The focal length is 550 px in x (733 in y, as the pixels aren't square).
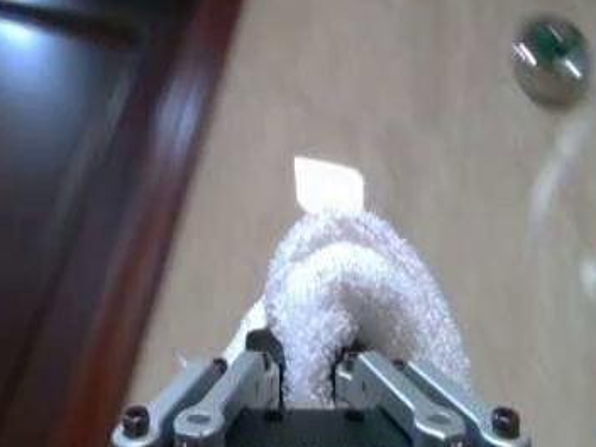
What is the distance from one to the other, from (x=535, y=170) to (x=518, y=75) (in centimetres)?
10.6

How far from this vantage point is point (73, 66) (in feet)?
2.80

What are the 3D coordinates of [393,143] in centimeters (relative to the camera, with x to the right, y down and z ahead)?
(11.4, -7.3, 65.7)

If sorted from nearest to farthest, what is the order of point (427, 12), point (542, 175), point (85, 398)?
point (85, 398)
point (542, 175)
point (427, 12)

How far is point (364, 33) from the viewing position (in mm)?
732

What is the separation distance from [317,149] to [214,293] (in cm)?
18.1

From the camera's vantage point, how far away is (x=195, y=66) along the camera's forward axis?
2.287 ft

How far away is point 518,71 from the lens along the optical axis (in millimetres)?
688

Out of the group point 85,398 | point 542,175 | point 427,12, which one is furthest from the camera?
point 427,12

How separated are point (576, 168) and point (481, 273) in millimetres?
162

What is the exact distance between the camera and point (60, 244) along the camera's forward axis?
2.362 feet

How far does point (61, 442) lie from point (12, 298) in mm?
249

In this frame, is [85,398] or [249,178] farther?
[249,178]

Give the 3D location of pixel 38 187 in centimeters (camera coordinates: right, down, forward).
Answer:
(-36.8, -3.9, 76.0)

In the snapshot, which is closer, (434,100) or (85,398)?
(85,398)

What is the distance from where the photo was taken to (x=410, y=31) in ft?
2.40

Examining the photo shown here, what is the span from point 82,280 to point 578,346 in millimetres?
569

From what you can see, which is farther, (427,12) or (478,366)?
(427,12)

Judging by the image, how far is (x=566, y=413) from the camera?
524 millimetres

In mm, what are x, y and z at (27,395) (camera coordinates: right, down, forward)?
(-315, 150, 640)

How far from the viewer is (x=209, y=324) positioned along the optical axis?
57.0cm

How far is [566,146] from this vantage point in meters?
0.65

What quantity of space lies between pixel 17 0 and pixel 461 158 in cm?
76.8
